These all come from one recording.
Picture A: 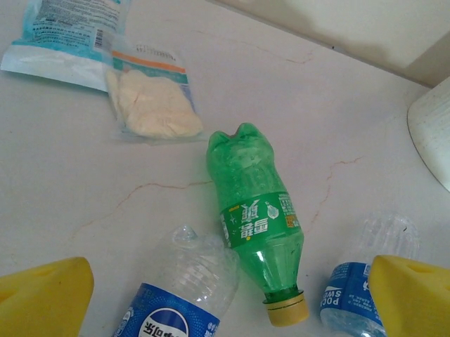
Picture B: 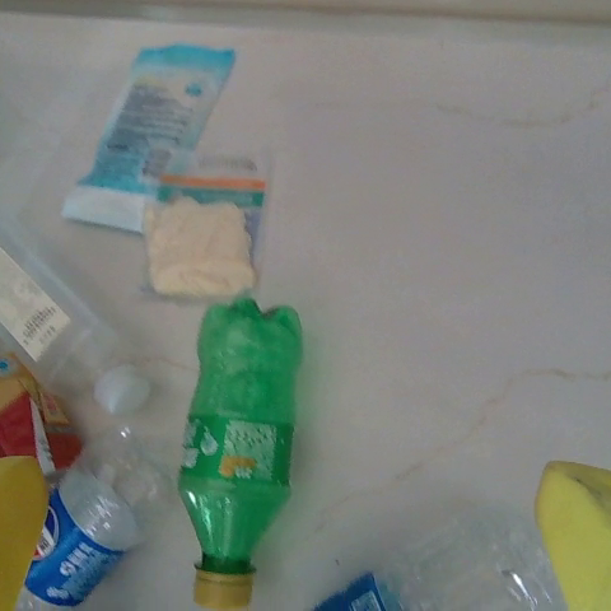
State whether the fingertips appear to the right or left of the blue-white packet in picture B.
right
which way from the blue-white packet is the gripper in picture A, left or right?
right
